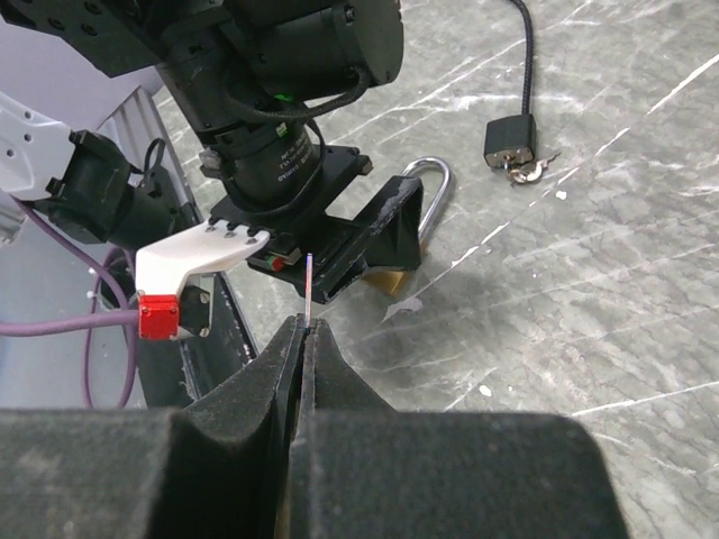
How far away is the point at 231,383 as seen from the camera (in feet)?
0.300

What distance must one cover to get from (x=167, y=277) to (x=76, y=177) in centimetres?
22.1

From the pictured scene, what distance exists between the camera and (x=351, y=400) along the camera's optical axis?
83 millimetres

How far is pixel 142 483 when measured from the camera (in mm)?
30

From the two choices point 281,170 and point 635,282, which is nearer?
point 281,170

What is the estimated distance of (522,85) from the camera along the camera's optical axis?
390mm

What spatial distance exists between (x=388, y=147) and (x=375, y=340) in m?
0.173

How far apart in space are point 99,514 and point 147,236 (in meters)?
0.495

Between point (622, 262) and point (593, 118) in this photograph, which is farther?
point (593, 118)

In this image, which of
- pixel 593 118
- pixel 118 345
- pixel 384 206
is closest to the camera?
pixel 384 206

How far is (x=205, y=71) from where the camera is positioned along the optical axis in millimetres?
218

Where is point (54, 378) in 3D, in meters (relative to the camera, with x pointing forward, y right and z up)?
(0.524, -0.344, -0.123)

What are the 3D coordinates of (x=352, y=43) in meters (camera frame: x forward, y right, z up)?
(0.191, -0.003, 0.089)

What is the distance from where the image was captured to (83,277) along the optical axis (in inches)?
22.27

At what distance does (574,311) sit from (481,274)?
0.064 metres

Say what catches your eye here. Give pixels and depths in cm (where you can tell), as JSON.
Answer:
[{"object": "small black padlock", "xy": [510, 140], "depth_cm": 35.2}, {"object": "thin key", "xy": [308, 285]}]

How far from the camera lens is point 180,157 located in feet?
1.891

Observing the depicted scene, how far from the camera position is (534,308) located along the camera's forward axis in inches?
12.67
